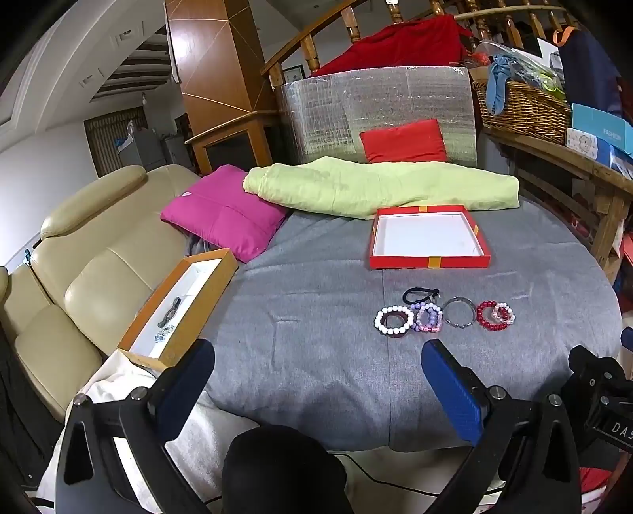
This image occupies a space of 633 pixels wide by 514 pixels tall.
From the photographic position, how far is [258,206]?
73.5 cm

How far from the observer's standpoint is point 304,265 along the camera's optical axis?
0.580 metres

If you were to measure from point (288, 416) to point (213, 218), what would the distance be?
583 mm

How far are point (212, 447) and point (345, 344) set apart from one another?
0.897 feet

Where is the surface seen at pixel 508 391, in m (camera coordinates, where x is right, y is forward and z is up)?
(0.300, 0.253, -0.187)

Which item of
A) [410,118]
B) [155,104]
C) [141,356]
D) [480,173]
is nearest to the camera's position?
[141,356]

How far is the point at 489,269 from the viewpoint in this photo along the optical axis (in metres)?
0.414

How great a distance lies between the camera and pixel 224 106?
0.923m

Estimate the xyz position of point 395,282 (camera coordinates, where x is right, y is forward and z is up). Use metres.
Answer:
(0.157, 0.463, -0.021)

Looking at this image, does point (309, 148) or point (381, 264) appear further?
point (309, 148)

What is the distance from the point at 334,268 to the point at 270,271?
0.163 metres

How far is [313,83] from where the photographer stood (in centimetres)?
95.6

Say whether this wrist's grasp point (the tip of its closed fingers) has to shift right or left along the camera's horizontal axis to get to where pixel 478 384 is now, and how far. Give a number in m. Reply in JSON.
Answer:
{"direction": "right", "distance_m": 0.060}

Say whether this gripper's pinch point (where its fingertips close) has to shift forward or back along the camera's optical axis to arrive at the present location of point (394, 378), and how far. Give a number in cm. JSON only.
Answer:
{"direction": "forward", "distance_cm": 18.7}

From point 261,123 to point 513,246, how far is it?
1.128 metres

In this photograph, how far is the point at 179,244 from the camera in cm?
72.7

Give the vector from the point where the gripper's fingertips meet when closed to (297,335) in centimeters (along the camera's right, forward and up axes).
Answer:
(-3.3, 28.7, -7.8)

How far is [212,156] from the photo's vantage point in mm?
1105

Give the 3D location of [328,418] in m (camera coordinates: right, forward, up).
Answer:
(0.020, 0.335, -0.233)

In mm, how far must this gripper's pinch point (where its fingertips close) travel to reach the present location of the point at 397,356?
261

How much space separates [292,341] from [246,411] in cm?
16.0

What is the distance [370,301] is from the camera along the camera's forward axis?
0.437 metres

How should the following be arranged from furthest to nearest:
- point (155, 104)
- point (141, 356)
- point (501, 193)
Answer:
point (155, 104) → point (501, 193) → point (141, 356)

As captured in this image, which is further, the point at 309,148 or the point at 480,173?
the point at 309,148

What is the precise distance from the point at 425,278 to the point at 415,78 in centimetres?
107.3

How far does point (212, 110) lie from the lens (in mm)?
940

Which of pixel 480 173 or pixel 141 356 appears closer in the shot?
pixel 141 356
